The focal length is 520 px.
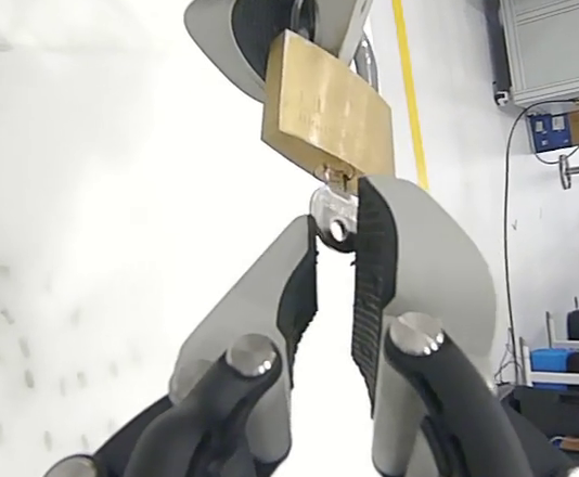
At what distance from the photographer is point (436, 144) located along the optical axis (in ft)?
7.530

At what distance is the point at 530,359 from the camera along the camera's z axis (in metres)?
2.918

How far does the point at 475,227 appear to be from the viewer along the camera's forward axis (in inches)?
100.93

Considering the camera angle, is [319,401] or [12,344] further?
[319,401]

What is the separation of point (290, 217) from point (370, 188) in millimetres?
268

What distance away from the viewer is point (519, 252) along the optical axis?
306.2 cm

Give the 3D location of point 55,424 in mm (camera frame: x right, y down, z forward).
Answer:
(-107, 86, 243)

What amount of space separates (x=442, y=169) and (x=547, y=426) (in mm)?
1198

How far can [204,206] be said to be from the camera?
12.64 inches

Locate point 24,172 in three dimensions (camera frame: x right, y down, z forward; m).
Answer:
(-0.121, -0.031, 0.240)

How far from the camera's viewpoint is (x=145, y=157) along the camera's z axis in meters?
0.290

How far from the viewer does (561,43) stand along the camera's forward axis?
8.939 ft

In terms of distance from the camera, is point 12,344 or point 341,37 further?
point 12,344

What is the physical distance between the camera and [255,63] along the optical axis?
5.44 inches

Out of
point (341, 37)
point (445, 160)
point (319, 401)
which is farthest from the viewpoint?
point (445, 160)

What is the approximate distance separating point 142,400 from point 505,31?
3204 mm

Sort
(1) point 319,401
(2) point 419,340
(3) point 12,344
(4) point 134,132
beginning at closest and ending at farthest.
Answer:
1. (2) point 419,340
2. (3) point 12,344
3. (4) point 134,132
4. (1) point 319,401

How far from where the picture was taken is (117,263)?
0.896ft

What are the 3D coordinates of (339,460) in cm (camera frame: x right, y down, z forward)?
(4.3, 17.3, 40.7)

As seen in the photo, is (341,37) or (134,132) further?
(134,132)

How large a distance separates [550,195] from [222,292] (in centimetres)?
394.5

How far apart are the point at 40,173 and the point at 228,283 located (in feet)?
0.432

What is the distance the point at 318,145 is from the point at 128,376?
0.195 m
